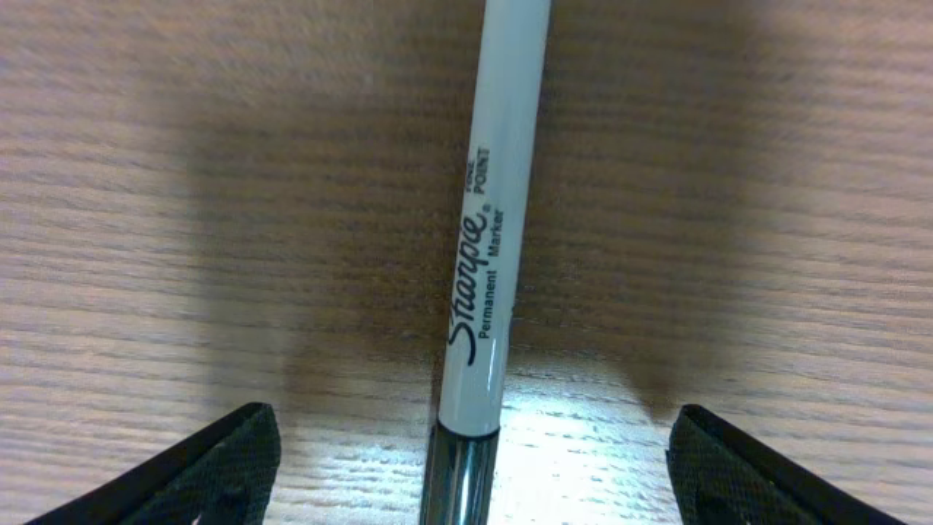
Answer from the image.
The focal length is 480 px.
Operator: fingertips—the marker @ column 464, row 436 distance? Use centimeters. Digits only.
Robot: 0.4
